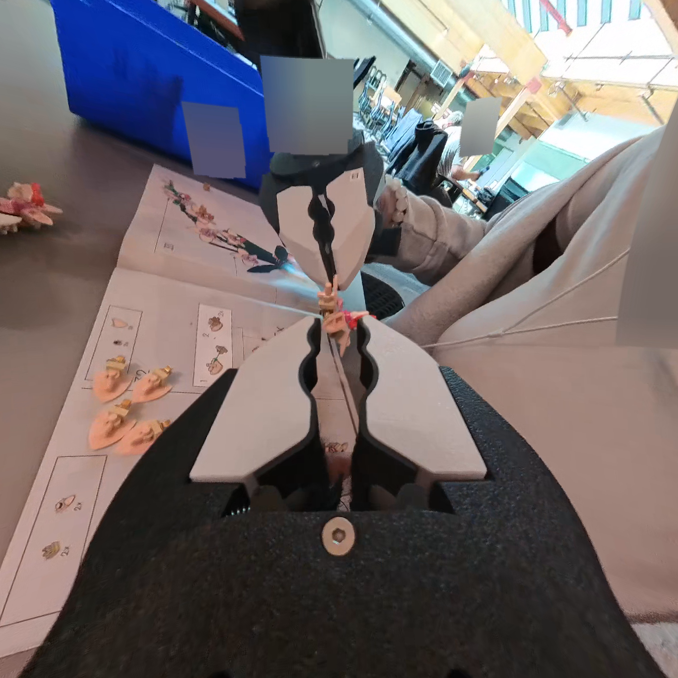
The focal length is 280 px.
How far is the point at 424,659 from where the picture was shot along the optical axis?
3.8 cm

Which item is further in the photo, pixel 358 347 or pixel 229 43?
pixel 229 43

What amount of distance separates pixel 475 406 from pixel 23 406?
0.191 m

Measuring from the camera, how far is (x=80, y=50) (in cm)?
25.7

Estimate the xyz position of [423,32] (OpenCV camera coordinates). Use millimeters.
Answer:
(1464, -5307, 4923)

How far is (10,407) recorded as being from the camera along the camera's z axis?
128mm

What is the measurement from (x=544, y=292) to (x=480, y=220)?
6.82 inches

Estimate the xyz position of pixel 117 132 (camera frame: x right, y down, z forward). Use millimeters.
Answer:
(-253, -236, 325)

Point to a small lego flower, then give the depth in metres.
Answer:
[334,320], 0.146 metres

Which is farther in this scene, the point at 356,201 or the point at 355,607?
the point at 356,201

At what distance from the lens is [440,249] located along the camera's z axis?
0.336m

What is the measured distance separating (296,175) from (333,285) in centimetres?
10.4

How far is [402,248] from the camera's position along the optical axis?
12.58 inches

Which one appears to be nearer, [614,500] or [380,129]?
[614,500]

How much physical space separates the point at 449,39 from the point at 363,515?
24.454ft

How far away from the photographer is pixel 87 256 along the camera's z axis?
0.655 feet

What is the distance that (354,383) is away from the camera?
25.5 cm

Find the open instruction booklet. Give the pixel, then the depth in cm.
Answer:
(165, 293), 21.3 cm

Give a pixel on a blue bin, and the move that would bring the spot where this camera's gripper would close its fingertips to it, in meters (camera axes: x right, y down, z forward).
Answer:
(147,81), offset (-0.191, -0.248, 0.139)

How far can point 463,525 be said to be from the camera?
0.051m
